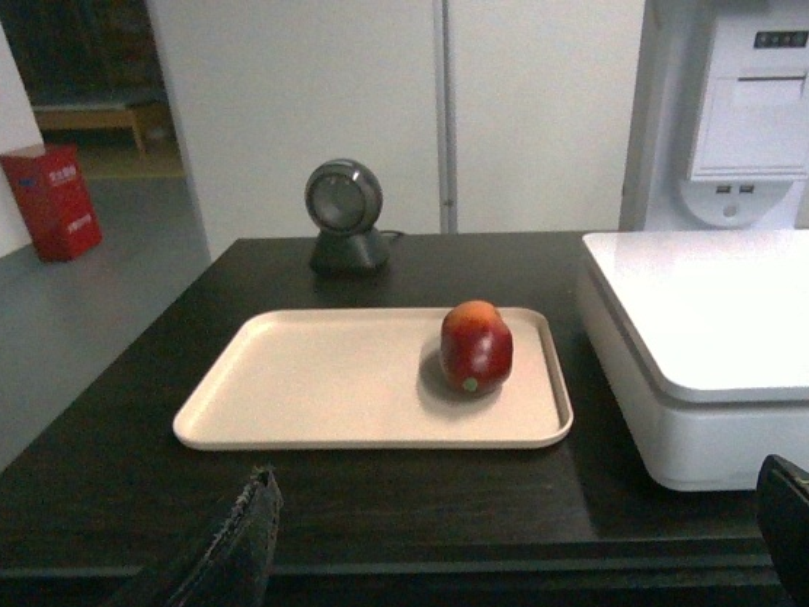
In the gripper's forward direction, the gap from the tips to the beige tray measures 13in.
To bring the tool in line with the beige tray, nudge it left.
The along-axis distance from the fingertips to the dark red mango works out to 13in.
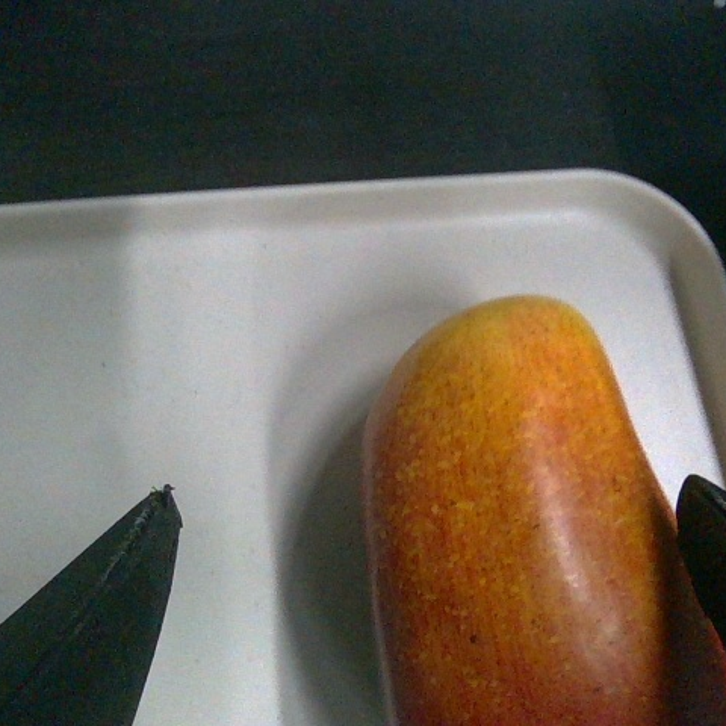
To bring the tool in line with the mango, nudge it right.
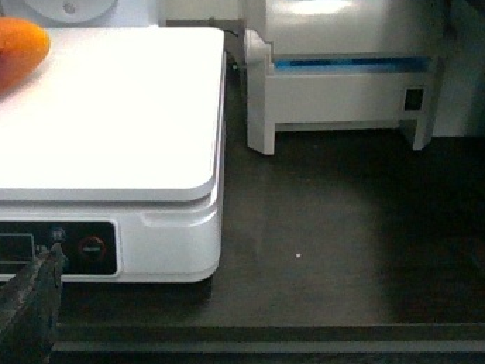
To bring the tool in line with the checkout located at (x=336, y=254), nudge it right.
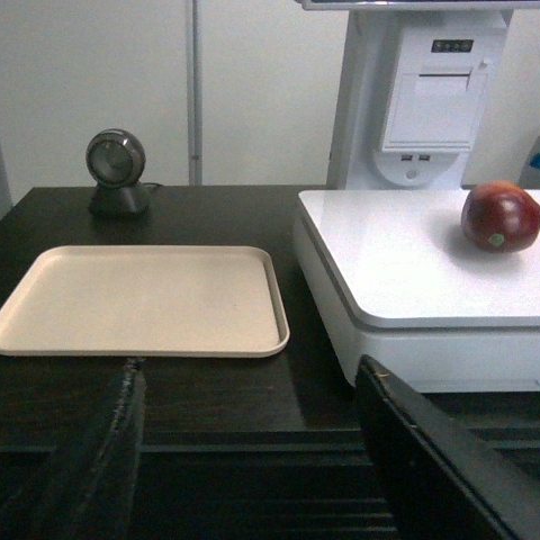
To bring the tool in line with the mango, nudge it right.
